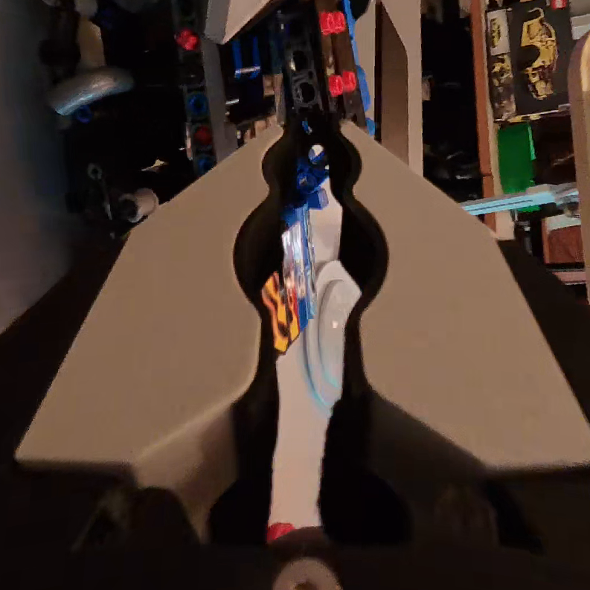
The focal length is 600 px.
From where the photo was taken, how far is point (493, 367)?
0.251 feet

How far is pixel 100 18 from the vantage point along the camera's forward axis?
156mm

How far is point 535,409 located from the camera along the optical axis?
0.072 metres

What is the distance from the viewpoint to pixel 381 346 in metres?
0.079

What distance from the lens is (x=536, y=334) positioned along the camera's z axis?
3.15 inches

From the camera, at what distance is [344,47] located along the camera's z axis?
0.152m
